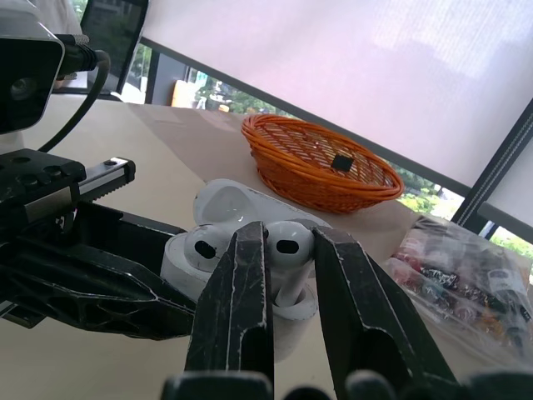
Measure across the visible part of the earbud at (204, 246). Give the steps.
Actual span ~ 1.4 cm
Opposite edges: (194, 267), (214, 226)
Apparent span = sqrt((214 - 194)**2 + (267 - 226)**2) = 46 px
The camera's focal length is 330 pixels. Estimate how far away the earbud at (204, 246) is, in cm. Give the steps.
Depth = focal length * actual span / apparent span = 330 * 1.4 / 46 = 10.0 cm
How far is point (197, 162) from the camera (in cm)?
50.5
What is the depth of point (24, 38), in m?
0.102
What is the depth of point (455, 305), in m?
0.335
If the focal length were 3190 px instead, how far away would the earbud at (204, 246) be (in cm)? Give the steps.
Depth = focal length * actual span / apparent span = 3190 * 1.4 / 46 = 97.1 cm
